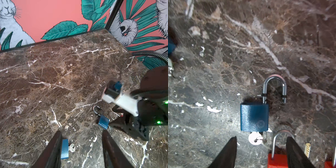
What lateral offset do the fingertips have to make up to be aligned with the blue padlock at 253,116?

Left by 7 millimetres

How far must you still advance to be level with the key at 255,139?

27 millimetres

Suppose you drive the end effector forward by 60 millimetres. Would you still come up short of the blue padlock at 253,116? Yes or no?

No

To get my fingers lined up with the key at 255,139, which way and how far do I move sideways?

Left by 6 millimetres

